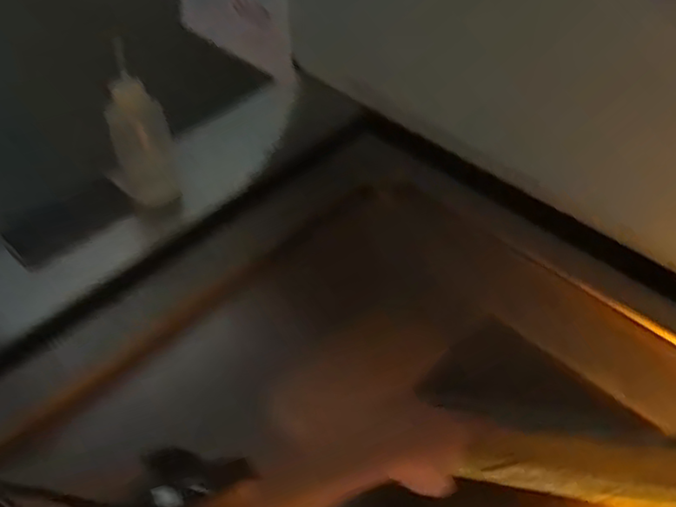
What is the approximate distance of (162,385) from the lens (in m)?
0.793

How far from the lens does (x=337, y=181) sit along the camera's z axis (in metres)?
0.965

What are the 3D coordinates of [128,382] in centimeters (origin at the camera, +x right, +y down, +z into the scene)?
(-23.9, 14.7, 77.9)

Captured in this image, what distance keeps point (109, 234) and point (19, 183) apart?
0.123m

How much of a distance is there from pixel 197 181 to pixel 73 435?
0.419 meters

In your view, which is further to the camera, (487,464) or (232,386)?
(232,386)

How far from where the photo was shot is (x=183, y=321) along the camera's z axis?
0.837 metres

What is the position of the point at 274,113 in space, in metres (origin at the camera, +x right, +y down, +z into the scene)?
(-0.095, -0.209, 1.019)

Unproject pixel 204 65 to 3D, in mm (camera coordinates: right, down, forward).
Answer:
(-173, -244, 889)

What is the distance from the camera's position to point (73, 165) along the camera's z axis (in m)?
0.853

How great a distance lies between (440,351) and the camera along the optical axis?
88.0 centimetres

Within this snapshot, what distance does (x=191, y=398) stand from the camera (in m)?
0.802

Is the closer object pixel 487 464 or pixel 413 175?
pixel 487 464

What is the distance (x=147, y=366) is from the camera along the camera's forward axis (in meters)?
0.794

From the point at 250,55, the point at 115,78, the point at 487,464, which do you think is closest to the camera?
the point at 487,464

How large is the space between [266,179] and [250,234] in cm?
9.9

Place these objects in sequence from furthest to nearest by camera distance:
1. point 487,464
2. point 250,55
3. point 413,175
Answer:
point 413,175
point 250,55
point 487,464

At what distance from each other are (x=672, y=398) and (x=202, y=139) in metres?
0.755

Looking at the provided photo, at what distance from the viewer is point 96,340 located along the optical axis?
0.788 m

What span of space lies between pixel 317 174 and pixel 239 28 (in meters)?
0.234

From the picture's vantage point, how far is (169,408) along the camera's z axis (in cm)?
78.5

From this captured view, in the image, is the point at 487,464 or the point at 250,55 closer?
the point at 487,464

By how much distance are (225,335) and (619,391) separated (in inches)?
20.95
